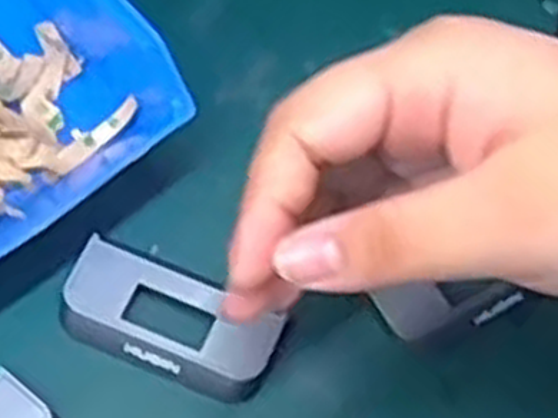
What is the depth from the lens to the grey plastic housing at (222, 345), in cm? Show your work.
Edge pixels: (66, 277), (271, 363)
Actual size parallel to the image plane ~ 7.6 cm
Apparent size = sqrt((271 - 66)**2 + (363 - 277)**2) = 222 px
Focal length ~ 1090 px
Depth = focal length * actual size / apparent size = 1090 * 7.6 / 222 = 37.3 cm
